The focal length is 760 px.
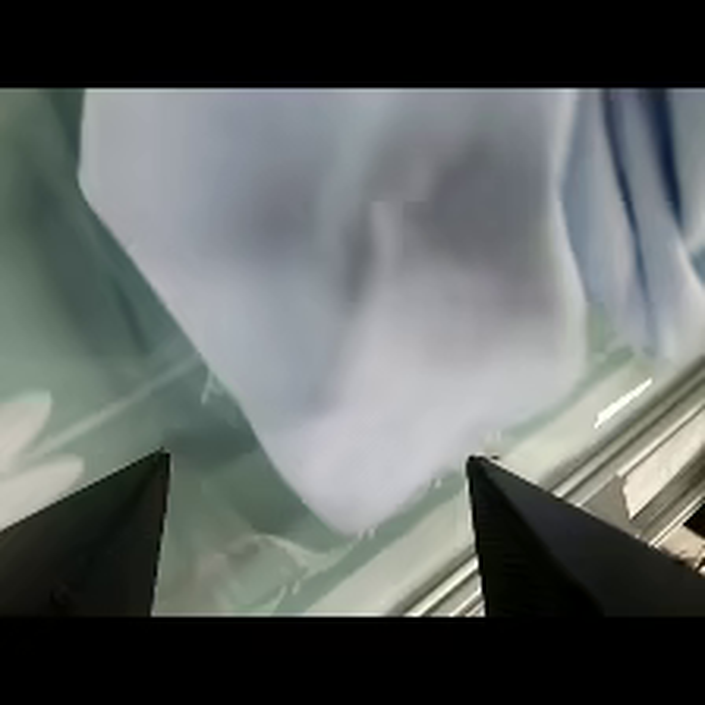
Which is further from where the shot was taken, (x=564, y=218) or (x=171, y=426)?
(x=564, y=218)

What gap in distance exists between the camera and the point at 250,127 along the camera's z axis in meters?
0.163

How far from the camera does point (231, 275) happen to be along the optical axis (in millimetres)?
180

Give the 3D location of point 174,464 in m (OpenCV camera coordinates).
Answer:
(-0.041, 0.026, 0.199)

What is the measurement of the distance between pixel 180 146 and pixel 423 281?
0.096 metres

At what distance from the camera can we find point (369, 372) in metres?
0.234

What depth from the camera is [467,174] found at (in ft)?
0.709

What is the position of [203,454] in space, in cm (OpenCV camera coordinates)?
(-3.4, 2.4, 20.5)

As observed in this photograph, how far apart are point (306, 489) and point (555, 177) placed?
0.424 ft

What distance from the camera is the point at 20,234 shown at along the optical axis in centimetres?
14.4

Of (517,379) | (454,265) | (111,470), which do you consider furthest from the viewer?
(517,379)

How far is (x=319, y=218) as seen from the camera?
7.43 inches

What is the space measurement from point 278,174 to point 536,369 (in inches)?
6.61

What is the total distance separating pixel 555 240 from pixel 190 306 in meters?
0.145

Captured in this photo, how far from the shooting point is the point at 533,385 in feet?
1.014

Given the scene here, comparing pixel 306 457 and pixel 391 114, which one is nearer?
pixel 391 114

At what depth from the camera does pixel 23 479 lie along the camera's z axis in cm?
17.1

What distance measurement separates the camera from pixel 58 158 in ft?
0.460

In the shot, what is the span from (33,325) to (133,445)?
0.146ft

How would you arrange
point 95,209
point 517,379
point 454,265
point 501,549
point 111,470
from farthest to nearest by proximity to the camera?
1. point 517,379
2. point 454,265
3. point 111,470
4. point 95,209
5. point 501,549

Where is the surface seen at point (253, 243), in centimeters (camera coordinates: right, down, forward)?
(-1.8, -2.9, 18.0)

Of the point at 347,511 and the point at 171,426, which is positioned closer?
the point at 171,426

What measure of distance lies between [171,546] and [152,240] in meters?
0.094
